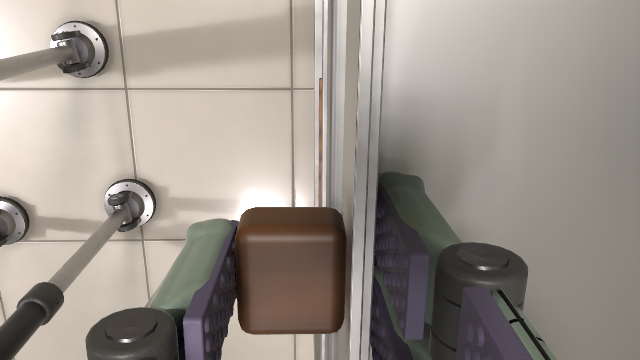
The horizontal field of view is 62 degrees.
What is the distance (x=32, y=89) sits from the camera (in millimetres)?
975

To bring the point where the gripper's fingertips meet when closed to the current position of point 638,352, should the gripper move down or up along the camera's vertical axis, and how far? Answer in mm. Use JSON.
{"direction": "down", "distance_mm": 27}

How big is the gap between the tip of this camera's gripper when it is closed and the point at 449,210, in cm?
4.5

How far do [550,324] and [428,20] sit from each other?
9.5cm

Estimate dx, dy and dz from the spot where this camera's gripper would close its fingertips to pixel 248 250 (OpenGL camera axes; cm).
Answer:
(-1.3, 0.8, 0.3)

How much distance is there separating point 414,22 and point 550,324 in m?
0.096

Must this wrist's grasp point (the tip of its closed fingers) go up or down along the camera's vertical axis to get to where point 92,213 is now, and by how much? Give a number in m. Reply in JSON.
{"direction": "down", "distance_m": 0.041}

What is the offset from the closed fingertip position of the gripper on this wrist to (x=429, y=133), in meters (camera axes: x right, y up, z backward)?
(0.032, 0.037, -0.010)

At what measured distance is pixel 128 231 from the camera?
1.068 metres

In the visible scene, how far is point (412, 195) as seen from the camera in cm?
12.1

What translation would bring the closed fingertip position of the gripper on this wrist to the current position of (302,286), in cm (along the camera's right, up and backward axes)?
(0.0, -0.1, -0.1)

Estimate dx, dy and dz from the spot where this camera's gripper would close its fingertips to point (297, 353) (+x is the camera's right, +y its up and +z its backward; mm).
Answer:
(-46, -356, -1046)

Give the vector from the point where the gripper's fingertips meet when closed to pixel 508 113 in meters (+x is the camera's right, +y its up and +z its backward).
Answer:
(0.052, 0.042, -0.009)

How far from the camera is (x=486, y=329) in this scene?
7.3 centimetres

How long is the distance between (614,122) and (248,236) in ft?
0.322

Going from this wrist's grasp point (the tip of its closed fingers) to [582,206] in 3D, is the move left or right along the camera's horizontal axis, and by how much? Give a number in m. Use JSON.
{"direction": "right", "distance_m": 0.075}

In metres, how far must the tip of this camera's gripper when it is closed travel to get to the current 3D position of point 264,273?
0.010

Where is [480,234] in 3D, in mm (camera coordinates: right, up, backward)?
(44, -15, -147)

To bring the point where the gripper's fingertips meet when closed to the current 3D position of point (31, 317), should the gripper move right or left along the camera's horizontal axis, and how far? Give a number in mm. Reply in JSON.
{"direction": "left", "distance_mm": 341}

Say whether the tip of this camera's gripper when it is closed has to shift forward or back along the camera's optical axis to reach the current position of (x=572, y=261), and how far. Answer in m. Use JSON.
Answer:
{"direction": "forward", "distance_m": 0.023}
